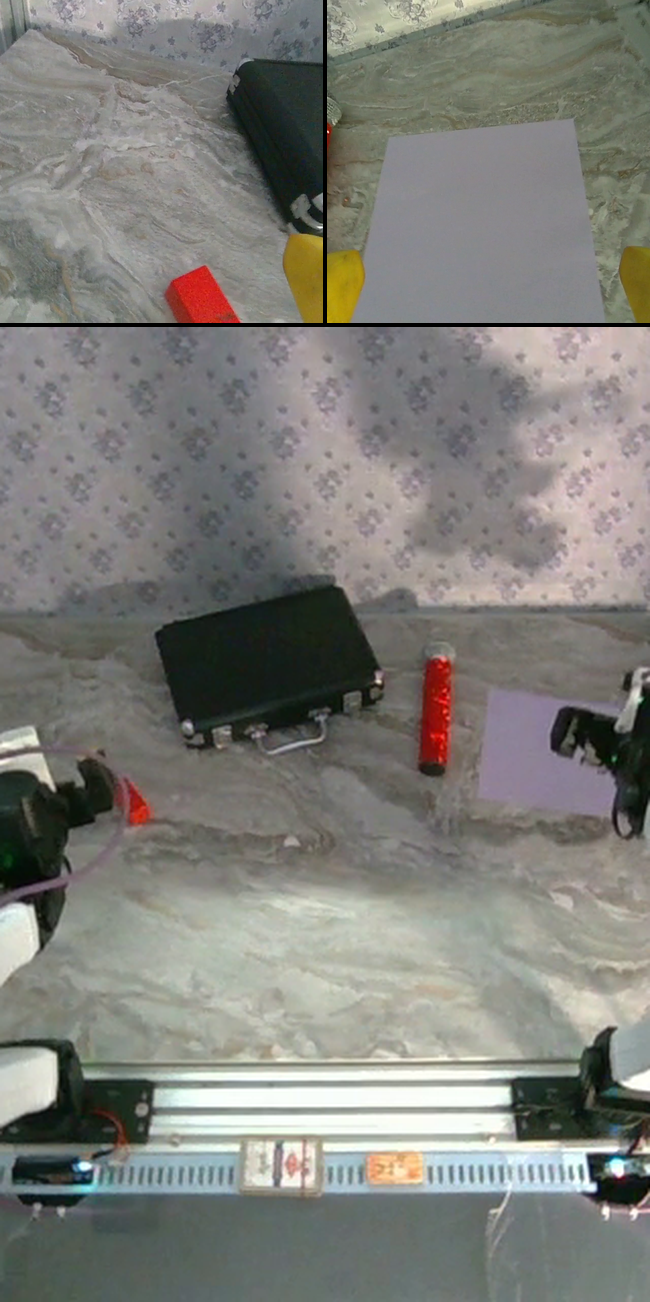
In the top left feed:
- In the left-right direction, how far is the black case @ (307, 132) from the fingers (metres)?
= right 0.160
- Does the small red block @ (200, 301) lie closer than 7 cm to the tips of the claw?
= no
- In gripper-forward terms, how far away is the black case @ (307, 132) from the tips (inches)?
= 7.0
